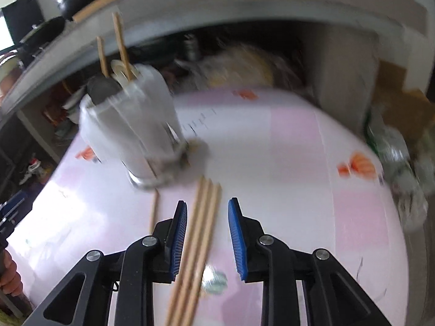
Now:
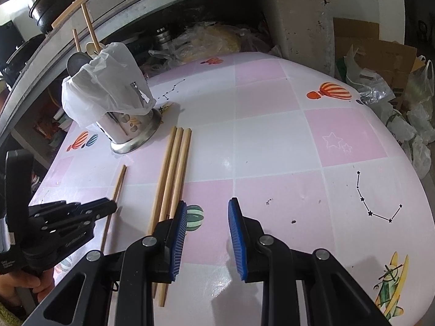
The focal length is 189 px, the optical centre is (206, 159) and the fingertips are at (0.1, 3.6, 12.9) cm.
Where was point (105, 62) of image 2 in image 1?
[139, 103]
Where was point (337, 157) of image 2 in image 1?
[349, 242]
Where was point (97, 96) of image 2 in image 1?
[123, 136]
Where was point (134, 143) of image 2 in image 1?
[158, 182]
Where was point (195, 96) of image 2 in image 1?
[226, 139]
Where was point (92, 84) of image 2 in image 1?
[119, 123]
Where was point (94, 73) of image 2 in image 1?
[123, 112]
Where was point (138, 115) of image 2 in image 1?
[167, 159]
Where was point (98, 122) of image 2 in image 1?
[121, 156]
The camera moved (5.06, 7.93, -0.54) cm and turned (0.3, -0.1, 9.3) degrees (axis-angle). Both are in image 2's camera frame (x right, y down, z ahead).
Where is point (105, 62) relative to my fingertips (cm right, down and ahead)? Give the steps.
In image 1: (139, 103)
Lens distortion: too large to triangulate
Estimated depth ≈ 20.2 cm
Right of the camera ≈ -13.4 cm
Down from the camera ≈ -12.9 cm
From the fingertips = (right, down, depth) − fingertips = (-13.4, -12.9, 20.2) − (0.1, 3.6, 12.9) = (-13.5, -16.5, 7.3) cm
Between the fingers? no
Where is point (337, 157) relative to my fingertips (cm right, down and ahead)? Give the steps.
In image 1: (349, 242)
Lens distortion: too large to triangulate
Estimated depth ≈ 17.5 cm
Right of the camera ≈ 14.8 cm
Down from the camera ≈ -0.2 cm
From the fingertips = (right, down, depth) − fingertips = (14.8, -0.2, 17.5) − (0.1, 3.6, 12.9) = (14.7, -3.8, 4.6) cm
Between the fingers? no
